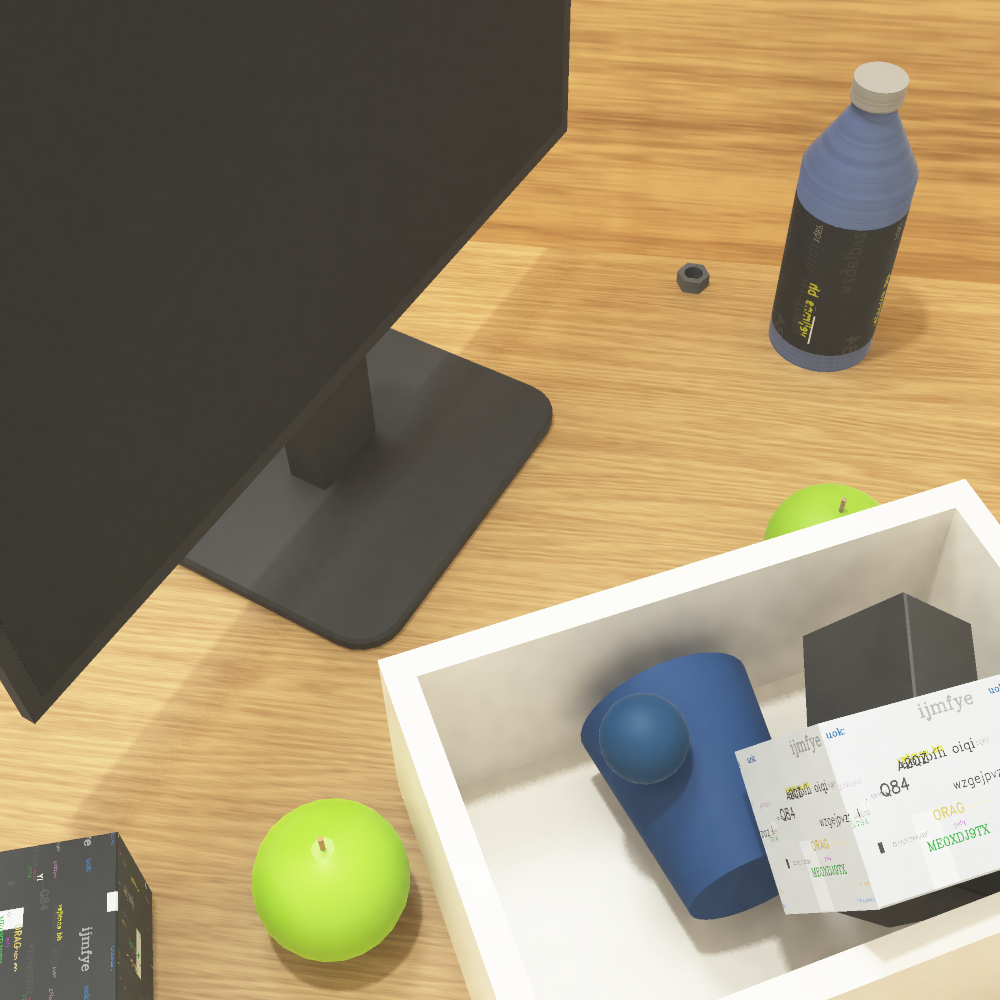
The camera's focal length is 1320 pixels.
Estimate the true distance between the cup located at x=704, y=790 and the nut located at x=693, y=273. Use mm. 436 millimeters
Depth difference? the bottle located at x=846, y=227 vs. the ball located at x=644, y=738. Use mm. 202 millimeters
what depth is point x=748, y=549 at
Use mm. 624 millimeters
